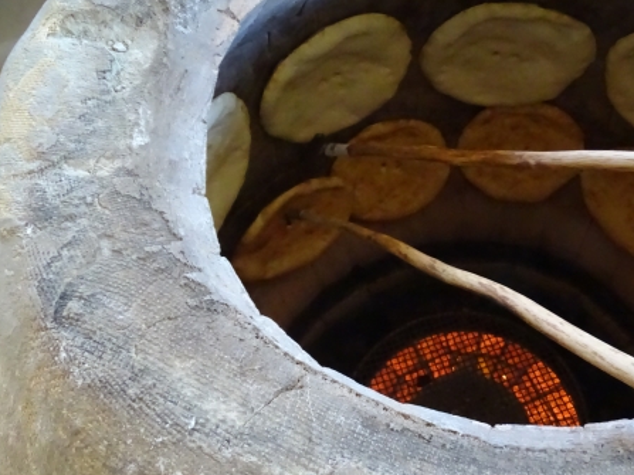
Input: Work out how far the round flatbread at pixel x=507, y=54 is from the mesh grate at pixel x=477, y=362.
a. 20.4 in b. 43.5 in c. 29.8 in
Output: a.
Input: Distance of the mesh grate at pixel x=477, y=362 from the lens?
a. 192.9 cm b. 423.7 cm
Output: a.
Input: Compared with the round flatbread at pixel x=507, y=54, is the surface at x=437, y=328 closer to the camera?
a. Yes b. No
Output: b.
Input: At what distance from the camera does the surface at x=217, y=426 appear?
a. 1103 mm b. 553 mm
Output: a.
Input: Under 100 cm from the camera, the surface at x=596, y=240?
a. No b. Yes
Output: a.
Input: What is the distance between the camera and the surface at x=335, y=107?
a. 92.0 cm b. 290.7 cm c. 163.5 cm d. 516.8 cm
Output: c.
